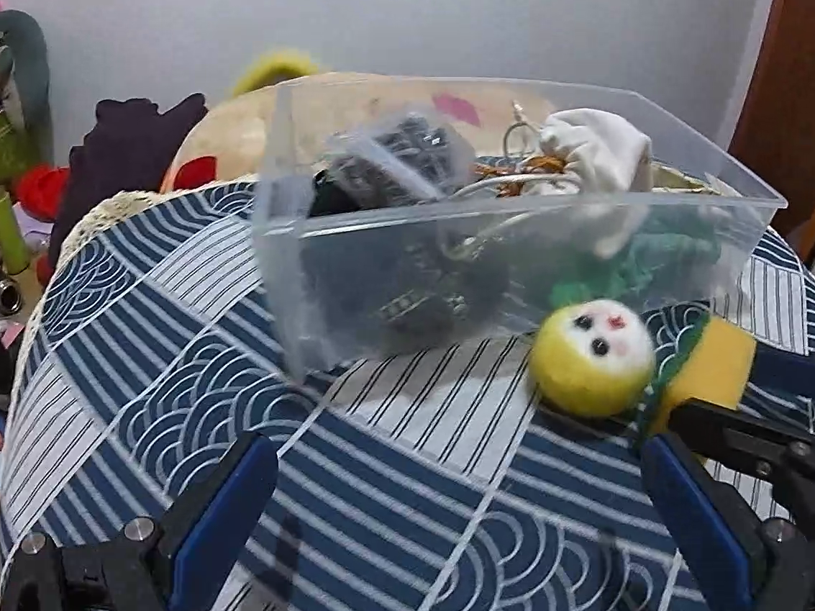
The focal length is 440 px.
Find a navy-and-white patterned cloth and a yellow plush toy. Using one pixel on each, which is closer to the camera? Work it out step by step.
Navy-and-white patterned cloth: pixel (461, 587), depth ≈ 11.9 cm
Yellow plush toy: pixel (593, 356), depth ≈ 14.9 cm
Compare the depths: 11.9 < 14.9
Answer: navy-and-white patterned cloth
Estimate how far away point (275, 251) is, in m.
0.123
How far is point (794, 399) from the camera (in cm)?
18.1
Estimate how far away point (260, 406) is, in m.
0.160
